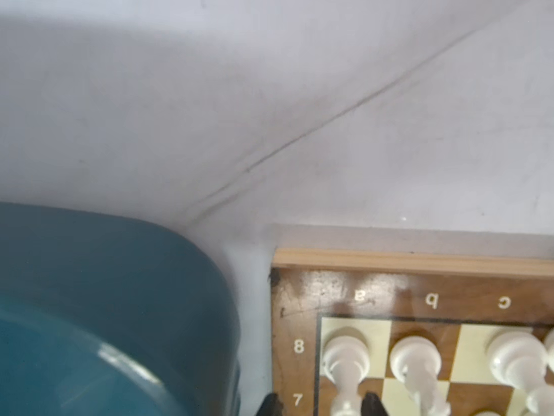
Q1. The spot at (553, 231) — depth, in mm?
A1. 113

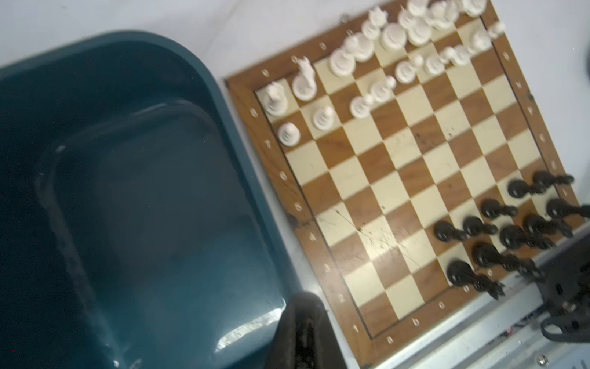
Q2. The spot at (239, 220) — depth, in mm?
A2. 202

